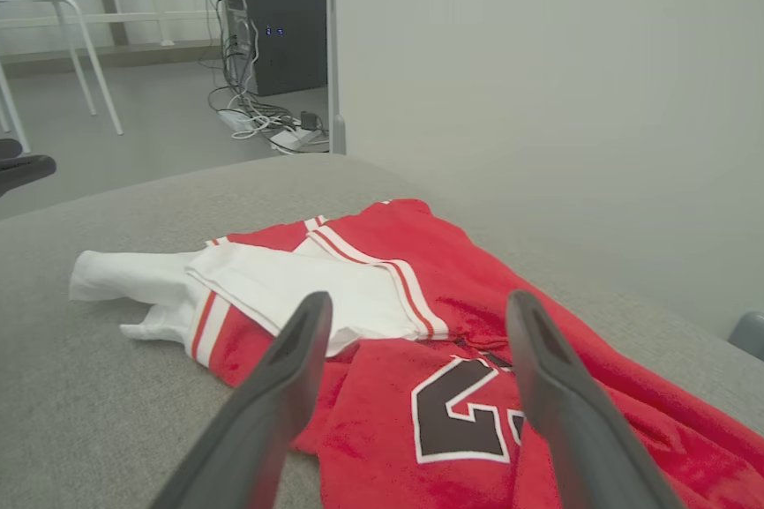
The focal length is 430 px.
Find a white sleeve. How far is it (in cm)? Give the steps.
Location: (262, 278)
Opposite edges: (187, 265), (420, 330)
Size in pixels = sqrt((420 - 187)**2 + (330 - 265)**2) = 242 px
Real size ~ 14.2 cm
Depth = focal length * real size / size in pixels = 430 * 14.2 / 242 = 25.2 cm
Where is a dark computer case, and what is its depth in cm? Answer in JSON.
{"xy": [286, 15], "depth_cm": 168.3}
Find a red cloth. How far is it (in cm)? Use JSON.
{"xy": [435, 478], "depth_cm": 18.1}
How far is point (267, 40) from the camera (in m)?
1.691
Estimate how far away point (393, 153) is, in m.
0.958
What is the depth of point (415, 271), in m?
0.282
